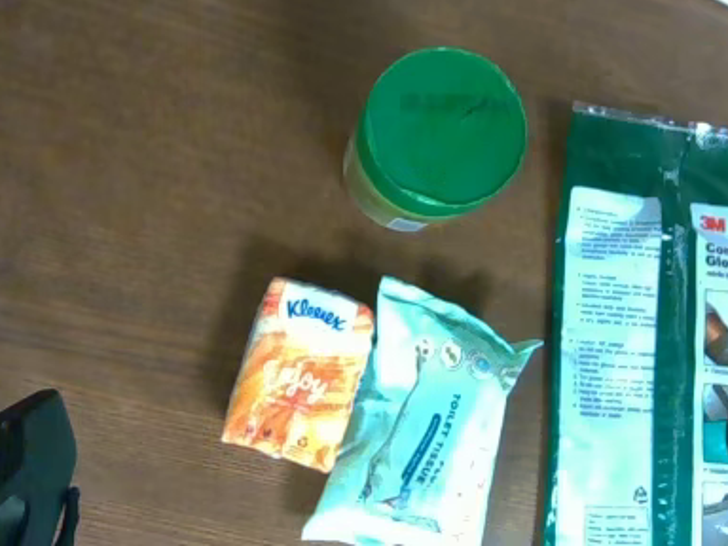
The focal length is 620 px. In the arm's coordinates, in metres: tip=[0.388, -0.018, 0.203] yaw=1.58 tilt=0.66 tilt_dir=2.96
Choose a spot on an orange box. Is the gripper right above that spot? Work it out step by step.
Orange box: at (311, 336)
Where the gripper would land: (319, 359)
Error right in the picture ≈ -0.004 m
Error up in the picture ≈ 0.010 m
Picture right, in the arm's axes = (cos(yaw), sin(yaw)) = (cos(1.58), sin(1.58)) = (-0.009, 1.000)
Picture up, in the arm's axes = (-sin(yaw), cos(yaw)) = (-1.000, -0.009)
Move = error right × picture right + error up × picture up = -0.004 × (-0.009, 1.000) + 0.010 × (-1.000, -0.009) = (-0.010, -0.004) m
New position = tip + move = (0.388, -0.018) + (-0.010, -0.004) = (0.378, -0.022) m
Length of the move = √((-0.010)² + (-0.004)²) = 0.011 m
Lined up (within 0.02 m)? 0.011 < 0.02, so yes
